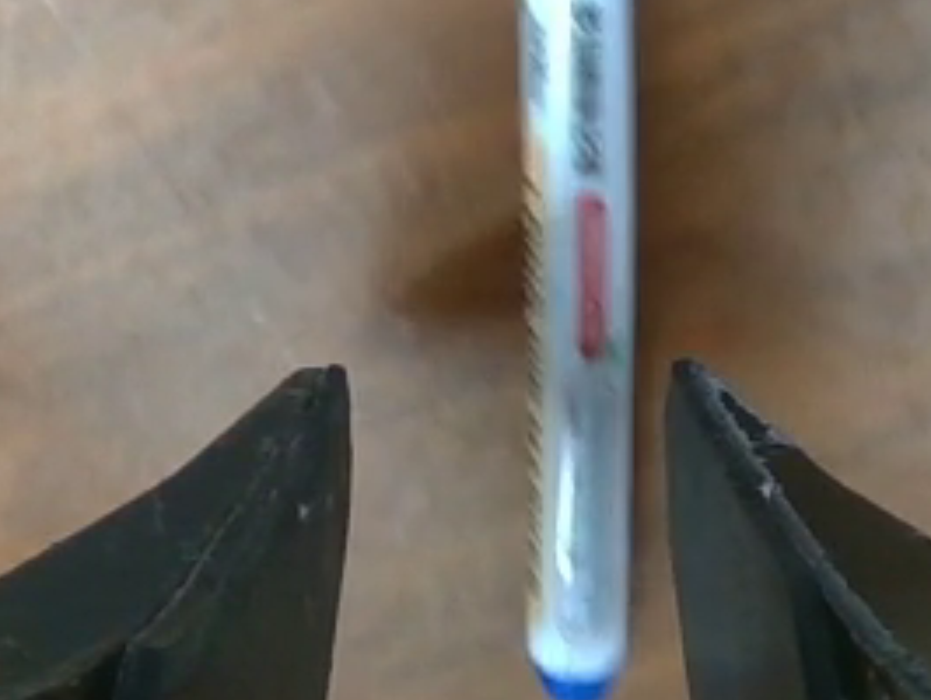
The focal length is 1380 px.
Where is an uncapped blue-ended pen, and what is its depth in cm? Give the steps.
Position in the image: (568, 281)
Edge pixels: (525, 146), (633, 144)
Span in pixels = sqrt((633 - 525)^2 + (146 - 144)^2) = 108 px
Physical span: about 1.2 cm
Depth = focal length * physical span / span in pixels = 1380 * 1.2 / 108 = 15.3 cm
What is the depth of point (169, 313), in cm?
16.7
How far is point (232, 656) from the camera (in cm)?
8.9
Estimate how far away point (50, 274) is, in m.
0.167
